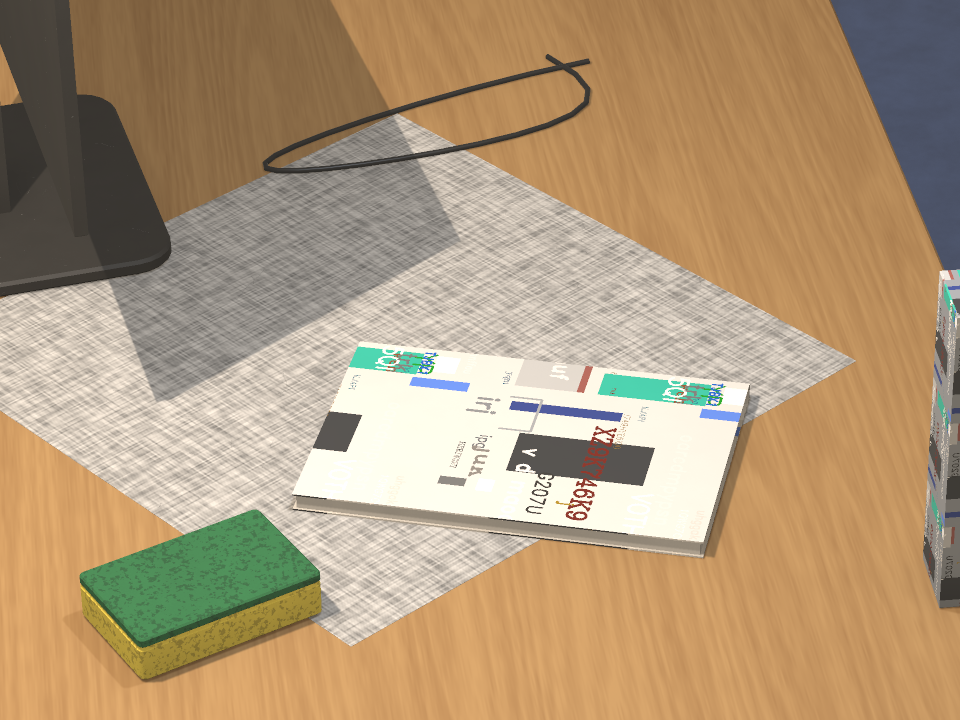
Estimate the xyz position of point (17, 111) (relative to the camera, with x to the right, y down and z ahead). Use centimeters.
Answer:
(-30.5, -16.4, 258.5)

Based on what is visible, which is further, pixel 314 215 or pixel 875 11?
pixel 875 11

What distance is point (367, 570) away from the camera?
217.3 cm

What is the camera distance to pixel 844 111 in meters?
2.59

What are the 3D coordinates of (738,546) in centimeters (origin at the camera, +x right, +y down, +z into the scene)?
(14.4, 10.4, 218.7)

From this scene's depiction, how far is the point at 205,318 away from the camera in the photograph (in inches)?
94.10

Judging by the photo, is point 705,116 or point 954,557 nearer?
point 954,557

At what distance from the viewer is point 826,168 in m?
2.53

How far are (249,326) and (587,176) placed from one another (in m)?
0.27

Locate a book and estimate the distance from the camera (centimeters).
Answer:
[526, 449], 224.9 centimeters

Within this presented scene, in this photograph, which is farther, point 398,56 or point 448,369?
point 398,56

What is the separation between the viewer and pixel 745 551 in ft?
7.16

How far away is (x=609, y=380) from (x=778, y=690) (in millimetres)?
292

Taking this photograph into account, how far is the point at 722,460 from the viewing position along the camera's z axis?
2237mm

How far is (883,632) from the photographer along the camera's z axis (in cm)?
212.0

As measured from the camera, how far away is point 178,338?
2.37m

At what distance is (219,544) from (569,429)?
23.5 centimetres

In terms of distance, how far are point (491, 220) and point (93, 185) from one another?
256 millimetres
